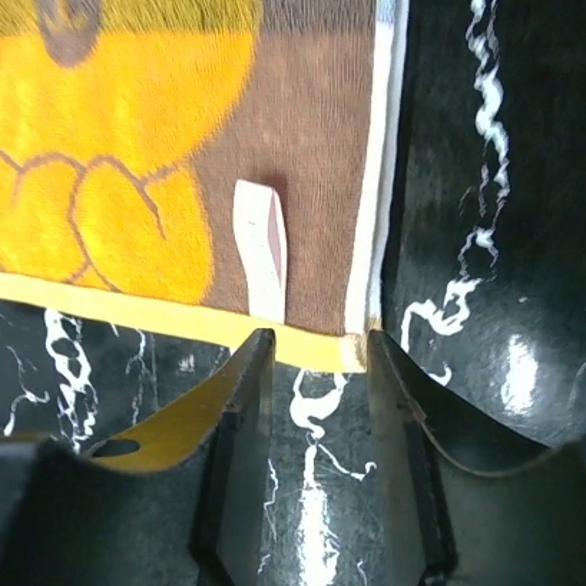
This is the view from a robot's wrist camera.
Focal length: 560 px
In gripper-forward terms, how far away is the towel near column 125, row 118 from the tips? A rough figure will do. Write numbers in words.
Ten centimetres.
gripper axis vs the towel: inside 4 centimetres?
No.
